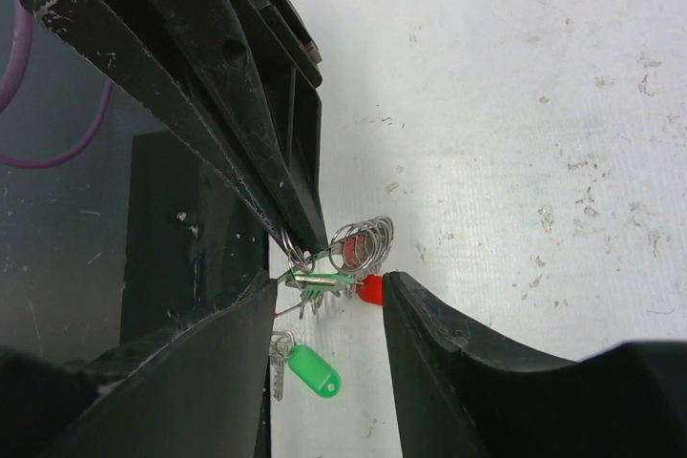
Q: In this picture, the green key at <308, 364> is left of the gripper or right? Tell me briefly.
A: Easy: left.
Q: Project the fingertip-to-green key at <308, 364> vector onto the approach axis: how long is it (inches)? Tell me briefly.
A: Still 1.8 inches.
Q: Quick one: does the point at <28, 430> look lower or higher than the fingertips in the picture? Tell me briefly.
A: In the picture, the point at <28, 430> appears lower than the fingertips.
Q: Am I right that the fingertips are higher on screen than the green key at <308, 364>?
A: Yes.
